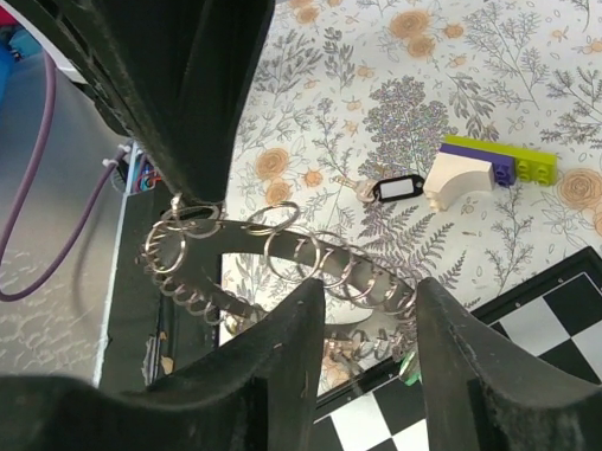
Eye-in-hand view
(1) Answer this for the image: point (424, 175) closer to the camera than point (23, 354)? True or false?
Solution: True.
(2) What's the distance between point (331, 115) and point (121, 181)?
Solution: 262 mm.
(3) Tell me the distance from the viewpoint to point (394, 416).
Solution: 359 mm.
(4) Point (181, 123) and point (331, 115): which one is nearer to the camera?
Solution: Point (181, 123).
